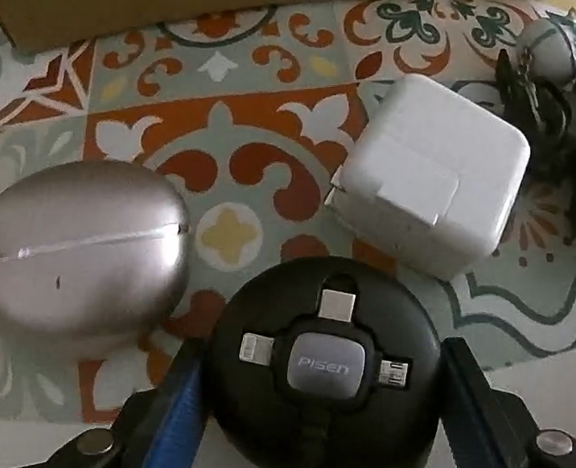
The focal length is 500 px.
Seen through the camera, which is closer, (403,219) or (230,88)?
(403,219)

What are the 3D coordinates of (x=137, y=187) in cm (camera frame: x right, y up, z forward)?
(-3.8, 1.2, 12.2)

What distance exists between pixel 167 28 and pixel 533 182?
0.145 m

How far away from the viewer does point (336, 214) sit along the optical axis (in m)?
0.145

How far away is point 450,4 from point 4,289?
0.193 meters

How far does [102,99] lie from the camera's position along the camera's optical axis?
0.161 meters

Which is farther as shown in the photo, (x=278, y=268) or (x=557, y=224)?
(x=557, y=224)

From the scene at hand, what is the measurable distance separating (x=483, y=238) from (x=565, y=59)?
0.282 ft

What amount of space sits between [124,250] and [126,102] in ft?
0.226

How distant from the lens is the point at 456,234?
4.54 inches

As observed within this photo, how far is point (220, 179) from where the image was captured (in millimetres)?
150

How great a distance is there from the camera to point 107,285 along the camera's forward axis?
113mm

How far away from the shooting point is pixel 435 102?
0.420 ft

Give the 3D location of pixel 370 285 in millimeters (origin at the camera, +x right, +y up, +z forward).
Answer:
(19, -12, 111)

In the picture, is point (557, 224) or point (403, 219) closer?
point (403, 219)

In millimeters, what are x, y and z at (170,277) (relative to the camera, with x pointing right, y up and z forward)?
(-29, -11, 119)

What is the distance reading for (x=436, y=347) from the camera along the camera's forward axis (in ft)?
0.352

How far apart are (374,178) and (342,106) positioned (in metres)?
0.053

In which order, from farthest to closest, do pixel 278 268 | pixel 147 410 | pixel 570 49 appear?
pixel 570 49
pixel 278 268
pixel 147 410

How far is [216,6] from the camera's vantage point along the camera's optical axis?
168 mm

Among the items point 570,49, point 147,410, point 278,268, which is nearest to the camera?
point 147,410

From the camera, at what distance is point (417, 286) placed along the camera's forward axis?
139mm

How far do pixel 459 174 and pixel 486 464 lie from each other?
0.237 ft
